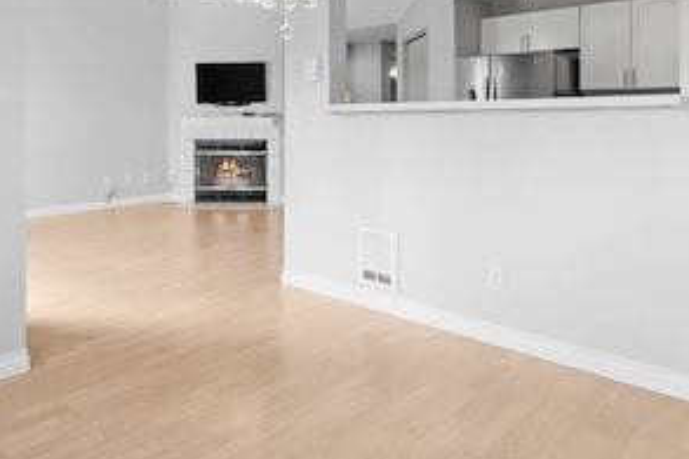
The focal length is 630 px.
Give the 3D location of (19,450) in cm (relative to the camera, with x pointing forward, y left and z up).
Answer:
(218, 115, -77)

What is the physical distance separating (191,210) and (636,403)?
5.86m

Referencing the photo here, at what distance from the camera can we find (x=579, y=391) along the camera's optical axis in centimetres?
300

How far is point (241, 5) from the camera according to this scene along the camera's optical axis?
7950 mm

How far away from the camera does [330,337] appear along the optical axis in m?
3.50

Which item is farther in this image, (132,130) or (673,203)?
(132,130)

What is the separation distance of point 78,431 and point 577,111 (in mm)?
2557

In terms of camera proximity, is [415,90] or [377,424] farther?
[415,90]

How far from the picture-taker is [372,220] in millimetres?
4045

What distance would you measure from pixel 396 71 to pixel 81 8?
4651mm

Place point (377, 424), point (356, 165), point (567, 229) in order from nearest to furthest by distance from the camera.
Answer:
point (377, 424), point (567, 229), point (356, 165)

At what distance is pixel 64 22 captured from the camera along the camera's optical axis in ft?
22.8

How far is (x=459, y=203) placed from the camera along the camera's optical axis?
143 inches

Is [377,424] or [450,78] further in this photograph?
[450,78]

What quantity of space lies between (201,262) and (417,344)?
7.31 feet

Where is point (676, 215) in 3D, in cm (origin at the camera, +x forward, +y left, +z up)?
(291, -134, 9)

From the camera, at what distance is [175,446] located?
7.54 ft

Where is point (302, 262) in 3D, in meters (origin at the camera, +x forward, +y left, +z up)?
(4.46, 0.33, -0.20)

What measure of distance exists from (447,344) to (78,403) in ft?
6.09

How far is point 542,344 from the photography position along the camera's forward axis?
3370 millimetres

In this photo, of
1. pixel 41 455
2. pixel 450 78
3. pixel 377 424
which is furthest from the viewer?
pixel 450 78

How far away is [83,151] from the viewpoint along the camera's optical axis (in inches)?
290

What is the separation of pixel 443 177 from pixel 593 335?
3.49ft
